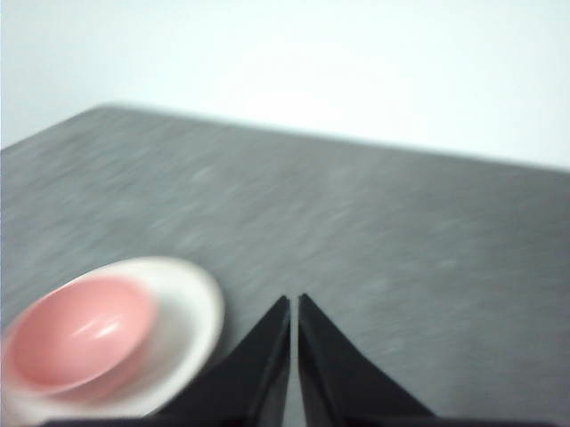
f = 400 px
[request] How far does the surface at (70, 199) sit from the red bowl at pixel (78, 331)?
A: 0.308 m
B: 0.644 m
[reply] A
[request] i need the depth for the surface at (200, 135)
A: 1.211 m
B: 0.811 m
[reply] B
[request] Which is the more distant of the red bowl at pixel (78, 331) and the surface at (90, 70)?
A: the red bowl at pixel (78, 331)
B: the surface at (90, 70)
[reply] B
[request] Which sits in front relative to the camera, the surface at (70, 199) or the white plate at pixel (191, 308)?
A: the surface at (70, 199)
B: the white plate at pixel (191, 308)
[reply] B
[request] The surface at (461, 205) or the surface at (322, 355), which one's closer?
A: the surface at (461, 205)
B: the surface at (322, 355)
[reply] B
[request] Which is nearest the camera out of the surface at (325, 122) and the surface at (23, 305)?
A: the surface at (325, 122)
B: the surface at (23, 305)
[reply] B
